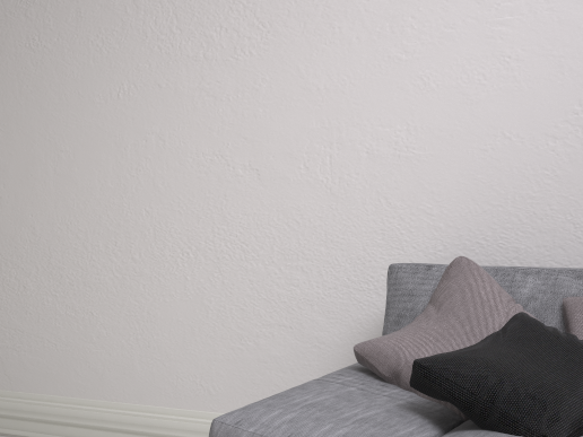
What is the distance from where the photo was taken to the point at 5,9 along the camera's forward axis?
3.93 metres

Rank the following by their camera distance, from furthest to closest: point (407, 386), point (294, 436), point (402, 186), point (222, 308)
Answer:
point (222, 308) > point (402, 186) > point (407, 386) > point (294, 436)

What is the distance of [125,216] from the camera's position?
3694 millimetres

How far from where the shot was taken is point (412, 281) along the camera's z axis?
2806 millimetres

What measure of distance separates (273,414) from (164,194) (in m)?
1.57

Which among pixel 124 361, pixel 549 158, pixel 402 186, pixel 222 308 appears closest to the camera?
pixel 549 158

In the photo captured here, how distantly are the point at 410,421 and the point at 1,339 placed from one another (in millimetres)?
2338

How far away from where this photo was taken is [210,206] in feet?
11.5

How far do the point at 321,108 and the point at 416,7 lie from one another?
44cm

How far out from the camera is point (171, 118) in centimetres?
357

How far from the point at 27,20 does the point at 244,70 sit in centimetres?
101

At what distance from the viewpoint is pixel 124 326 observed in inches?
147

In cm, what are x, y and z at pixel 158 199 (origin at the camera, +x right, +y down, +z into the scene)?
(-48, -7, 362)

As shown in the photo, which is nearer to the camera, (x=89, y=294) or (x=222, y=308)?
(x=222, y=308)

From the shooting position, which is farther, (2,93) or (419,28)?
(2,93)

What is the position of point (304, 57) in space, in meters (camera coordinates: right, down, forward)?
(0.04, -0.52, 3.29)

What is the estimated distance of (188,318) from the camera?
141 inches

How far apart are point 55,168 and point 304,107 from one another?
111cm

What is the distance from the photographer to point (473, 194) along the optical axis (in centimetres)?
303

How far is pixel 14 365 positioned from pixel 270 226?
1.36 metres

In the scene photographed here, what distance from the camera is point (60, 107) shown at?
382 centimetres

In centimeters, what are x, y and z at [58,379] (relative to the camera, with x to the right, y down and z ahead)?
(-93, 64, 391)

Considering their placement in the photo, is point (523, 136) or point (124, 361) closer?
point (523, 136)
